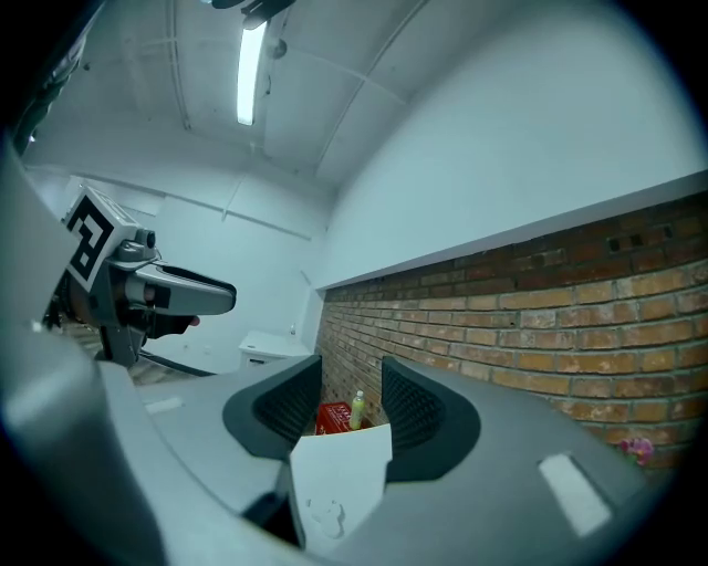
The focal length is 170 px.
Give me the range from the camera to point 419,132. Answer: 32.9 inches.
Find out if point 412,300 is farther than 10 inches from the camera Answer: Yes.
Say how far point 419,132 is from point 215,174. Answer: 102.9 inches.
